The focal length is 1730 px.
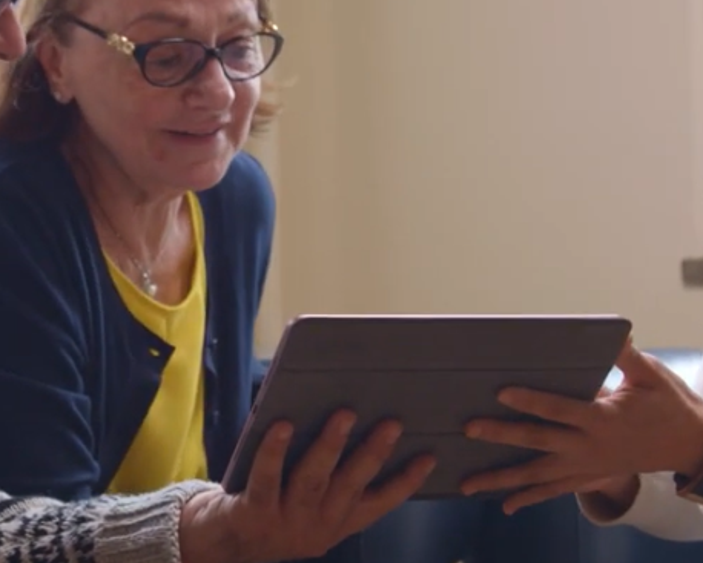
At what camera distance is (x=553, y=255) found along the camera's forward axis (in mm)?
3413

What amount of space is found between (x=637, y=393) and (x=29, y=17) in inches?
32.6

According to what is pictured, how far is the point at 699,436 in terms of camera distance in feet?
5.10

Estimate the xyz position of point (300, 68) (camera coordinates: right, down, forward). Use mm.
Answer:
(-106, -442, 3599)

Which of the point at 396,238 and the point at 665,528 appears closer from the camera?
the point at 665,528

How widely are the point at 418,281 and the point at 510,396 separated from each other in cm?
216

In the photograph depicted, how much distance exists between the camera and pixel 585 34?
3.35 meters

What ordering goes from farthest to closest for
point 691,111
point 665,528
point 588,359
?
point 691,111 > point 665,528 > point 588,359

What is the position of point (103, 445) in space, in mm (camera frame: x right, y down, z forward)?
(-255, 169, 1796)

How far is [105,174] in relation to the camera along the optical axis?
1.90m

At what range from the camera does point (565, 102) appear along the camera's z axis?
11.1ft

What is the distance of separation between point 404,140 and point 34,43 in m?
1.72

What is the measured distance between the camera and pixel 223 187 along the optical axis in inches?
81.4

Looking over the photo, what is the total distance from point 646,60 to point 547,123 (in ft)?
0.79

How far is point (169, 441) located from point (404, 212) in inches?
70.1

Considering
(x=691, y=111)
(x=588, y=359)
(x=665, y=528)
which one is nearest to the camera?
(x=588, y=359)

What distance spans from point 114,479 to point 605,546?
60 cm

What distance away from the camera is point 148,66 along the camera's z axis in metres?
1.85

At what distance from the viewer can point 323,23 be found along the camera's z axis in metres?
3.62

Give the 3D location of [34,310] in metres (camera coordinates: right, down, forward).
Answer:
(-0.31, 0.03, 1.71)

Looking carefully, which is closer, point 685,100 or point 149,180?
point 149,180

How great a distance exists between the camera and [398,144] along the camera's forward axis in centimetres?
358

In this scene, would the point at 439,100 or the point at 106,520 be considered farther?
the point at 439,100
